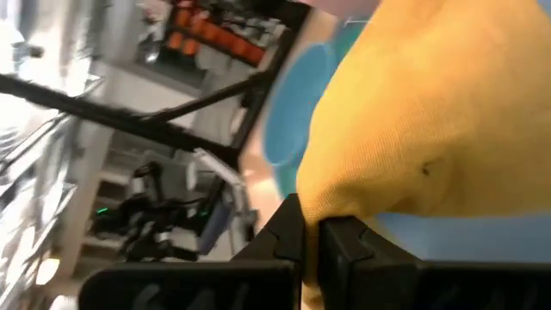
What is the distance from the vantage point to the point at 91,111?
0.566 metres

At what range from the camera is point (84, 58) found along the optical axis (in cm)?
398.8

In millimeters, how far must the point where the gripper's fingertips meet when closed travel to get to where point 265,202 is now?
415

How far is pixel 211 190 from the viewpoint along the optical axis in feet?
2.479

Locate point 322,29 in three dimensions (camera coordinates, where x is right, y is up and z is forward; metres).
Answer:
(0.083, 0.229, 0.503)

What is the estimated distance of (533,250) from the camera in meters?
0.173

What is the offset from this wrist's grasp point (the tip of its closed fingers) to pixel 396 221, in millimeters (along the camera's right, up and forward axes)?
(101, -42, 149)

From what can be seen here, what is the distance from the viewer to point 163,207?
0.748m

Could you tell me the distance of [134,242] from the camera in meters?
0.661

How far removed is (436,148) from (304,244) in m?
0.051

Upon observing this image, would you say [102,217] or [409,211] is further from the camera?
[102,217]

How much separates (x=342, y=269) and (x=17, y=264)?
16.629 ft

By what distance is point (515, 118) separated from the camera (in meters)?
0.088

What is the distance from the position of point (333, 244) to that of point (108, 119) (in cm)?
63.2

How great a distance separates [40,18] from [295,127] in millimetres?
4665

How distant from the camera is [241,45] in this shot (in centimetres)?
241.8

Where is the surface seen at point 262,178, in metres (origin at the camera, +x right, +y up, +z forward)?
(-0.029, -0.044, 0.554)

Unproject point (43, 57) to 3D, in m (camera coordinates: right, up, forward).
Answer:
(-2.992, 1.269, 3.531)

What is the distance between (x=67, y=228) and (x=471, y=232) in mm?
4842

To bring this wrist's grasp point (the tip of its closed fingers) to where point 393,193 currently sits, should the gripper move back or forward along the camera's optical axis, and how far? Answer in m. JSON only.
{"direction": "back", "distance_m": 0.022}

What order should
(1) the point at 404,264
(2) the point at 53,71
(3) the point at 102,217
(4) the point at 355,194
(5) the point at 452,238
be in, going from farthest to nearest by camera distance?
(2) the point at 53,71
(3) the point at 102,217
(5) the point at 452,238
(4) the point at 355,194
(1) the point at 404,264

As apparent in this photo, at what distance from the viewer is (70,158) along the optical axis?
154.92 inches

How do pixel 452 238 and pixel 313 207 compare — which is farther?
pixel 452 238

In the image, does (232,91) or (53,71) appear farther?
(53,71)

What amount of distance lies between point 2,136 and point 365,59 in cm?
442.0

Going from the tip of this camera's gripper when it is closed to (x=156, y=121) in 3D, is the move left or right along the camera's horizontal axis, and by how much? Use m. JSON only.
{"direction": "left", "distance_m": 0.273}

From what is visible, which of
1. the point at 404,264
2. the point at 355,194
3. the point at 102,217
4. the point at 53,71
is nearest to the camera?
the point at 404,264
